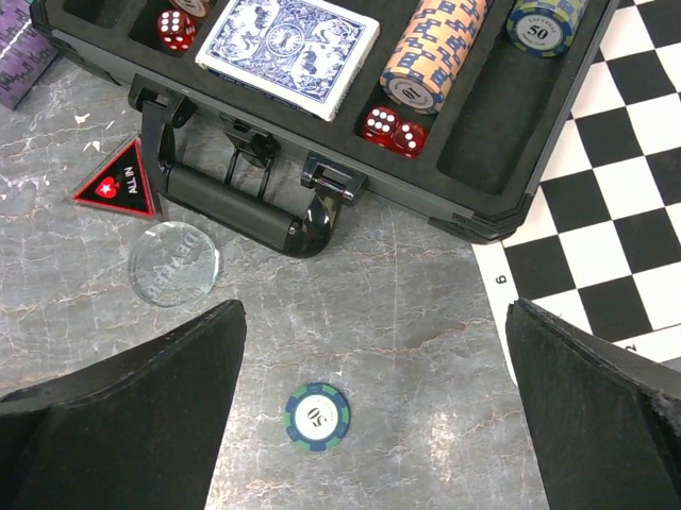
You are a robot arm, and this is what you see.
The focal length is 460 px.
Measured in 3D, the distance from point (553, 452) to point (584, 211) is 23 centimeters.
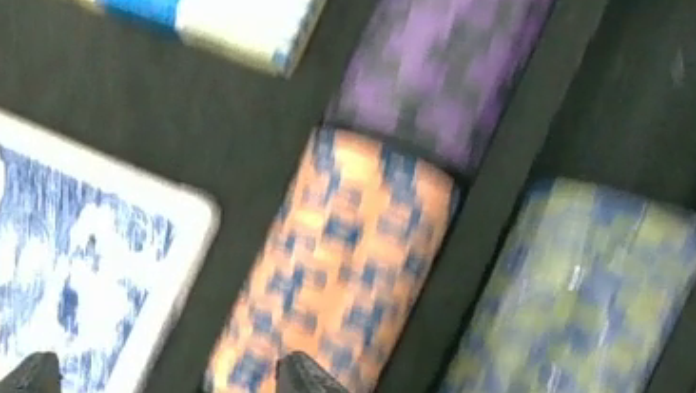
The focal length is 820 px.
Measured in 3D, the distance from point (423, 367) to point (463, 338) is 1 centimeter.
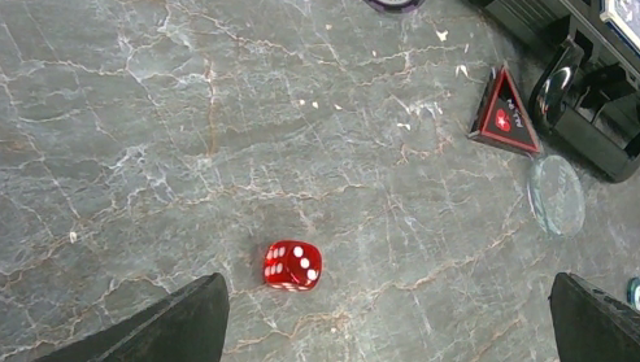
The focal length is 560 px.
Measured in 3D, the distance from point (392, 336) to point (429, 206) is 7 centimeters.
